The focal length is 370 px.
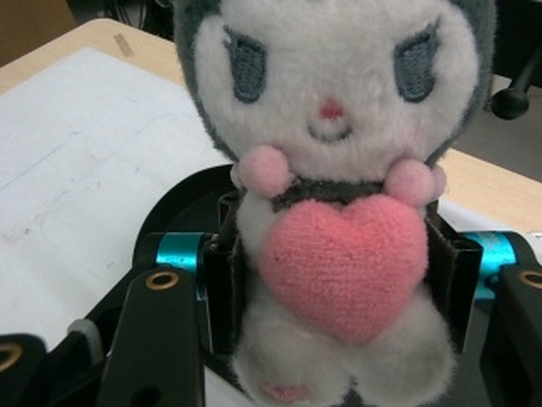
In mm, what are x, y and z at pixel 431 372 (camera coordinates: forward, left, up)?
(72, -32, -33)

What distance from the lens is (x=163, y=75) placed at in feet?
1.451

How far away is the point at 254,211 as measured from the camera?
7.7cm

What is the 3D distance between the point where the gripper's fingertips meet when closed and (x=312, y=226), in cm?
4.4

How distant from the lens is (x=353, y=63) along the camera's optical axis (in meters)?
0.061

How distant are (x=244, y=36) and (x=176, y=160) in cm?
29.2

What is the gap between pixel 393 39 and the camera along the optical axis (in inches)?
2.36

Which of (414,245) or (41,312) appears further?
(41,312)

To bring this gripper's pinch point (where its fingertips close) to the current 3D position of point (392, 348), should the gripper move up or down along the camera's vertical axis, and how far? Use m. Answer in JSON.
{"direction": "down", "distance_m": 0.022}

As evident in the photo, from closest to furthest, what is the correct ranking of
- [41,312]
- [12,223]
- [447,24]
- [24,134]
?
[447,24], [41,312], [12,223], [24,134]

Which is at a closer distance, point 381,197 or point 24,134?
point 381,197

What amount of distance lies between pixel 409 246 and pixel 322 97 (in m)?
0.032

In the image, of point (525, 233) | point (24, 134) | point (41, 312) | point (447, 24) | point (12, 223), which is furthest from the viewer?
point (24, 134)

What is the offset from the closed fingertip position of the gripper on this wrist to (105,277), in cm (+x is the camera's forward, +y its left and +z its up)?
(16.4, 13.5, -4.8)

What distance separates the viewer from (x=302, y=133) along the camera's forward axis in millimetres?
68

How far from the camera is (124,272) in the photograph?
10.91 inches

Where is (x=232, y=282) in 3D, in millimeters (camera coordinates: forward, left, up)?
(77, 8, -16)

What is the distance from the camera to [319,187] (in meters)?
0.073

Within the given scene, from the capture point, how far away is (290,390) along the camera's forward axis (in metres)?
0.075

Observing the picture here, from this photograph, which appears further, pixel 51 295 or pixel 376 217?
pixel 51 295

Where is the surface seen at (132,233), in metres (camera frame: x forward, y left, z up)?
(0.297, 0.109, -0.024)

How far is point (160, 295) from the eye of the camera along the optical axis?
6.5 centimetres

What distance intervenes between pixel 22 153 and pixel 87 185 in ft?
0.289

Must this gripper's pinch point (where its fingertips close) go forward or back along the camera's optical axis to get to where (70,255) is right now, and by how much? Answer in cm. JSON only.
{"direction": "forward", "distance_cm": 17.7}

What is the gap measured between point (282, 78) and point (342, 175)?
0.071 feet

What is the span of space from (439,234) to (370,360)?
0.031 metres

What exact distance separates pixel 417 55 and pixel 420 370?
0.059 metres
